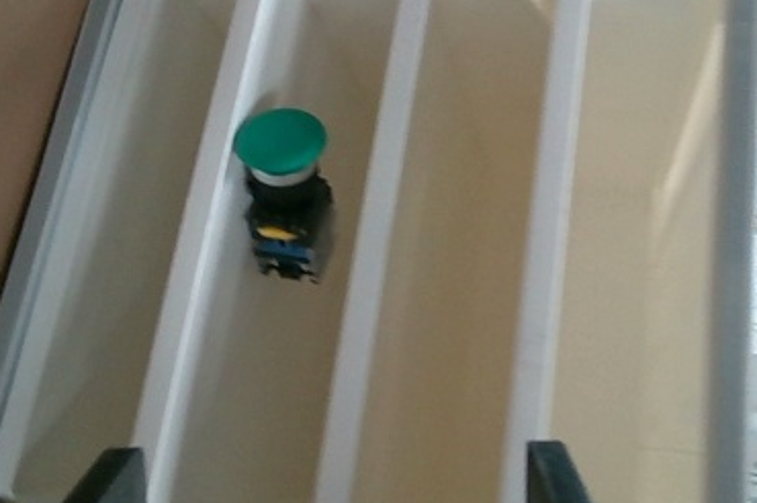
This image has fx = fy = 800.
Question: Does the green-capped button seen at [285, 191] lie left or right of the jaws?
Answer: Left

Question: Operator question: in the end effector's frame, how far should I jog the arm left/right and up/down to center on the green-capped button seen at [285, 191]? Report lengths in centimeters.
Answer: Left 3.4 cm; up 4.0 cm

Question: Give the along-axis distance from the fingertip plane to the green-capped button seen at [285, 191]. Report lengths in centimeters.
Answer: Approximately 17.9 cm

